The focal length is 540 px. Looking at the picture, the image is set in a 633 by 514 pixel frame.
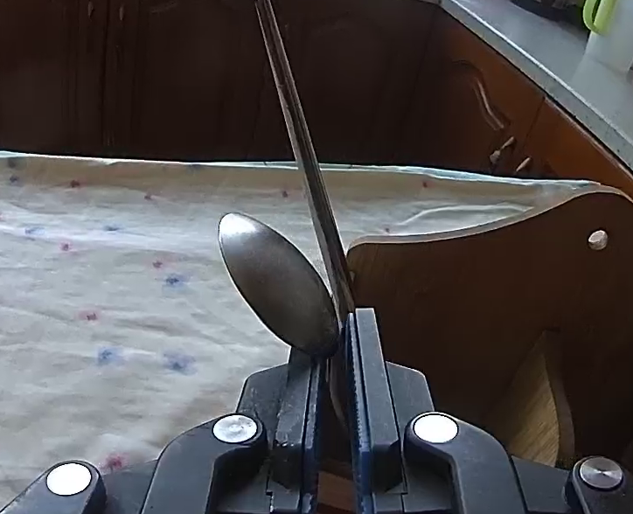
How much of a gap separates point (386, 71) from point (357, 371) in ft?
3.875

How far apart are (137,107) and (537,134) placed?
2.765 feet

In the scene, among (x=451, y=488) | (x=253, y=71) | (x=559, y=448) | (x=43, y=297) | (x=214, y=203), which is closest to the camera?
(x=451, y=488)

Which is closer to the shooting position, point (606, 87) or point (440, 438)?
point (440, 438)

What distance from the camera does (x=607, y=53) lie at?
91.6 cm

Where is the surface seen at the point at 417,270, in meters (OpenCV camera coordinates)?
(0.032, 0.005, 0.168)

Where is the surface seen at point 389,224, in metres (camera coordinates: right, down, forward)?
(0.057, -0.025, 0.422)

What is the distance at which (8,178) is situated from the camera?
1.169 feet

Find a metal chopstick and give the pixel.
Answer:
(298,138)

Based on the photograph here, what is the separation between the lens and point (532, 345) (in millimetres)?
173

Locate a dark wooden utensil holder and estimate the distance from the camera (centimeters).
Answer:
(495,315), 17.0 centimeters

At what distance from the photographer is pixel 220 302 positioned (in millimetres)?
328

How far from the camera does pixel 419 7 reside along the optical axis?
1084mm

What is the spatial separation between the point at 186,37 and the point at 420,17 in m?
0.519

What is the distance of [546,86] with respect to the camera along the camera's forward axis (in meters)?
0.759

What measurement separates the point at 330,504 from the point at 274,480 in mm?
81

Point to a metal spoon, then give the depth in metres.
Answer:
(278, 284), 0.105 metres

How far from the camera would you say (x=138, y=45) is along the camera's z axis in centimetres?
103.6

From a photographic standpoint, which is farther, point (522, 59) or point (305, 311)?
point (522, 59)

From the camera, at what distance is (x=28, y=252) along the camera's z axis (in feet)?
1.030
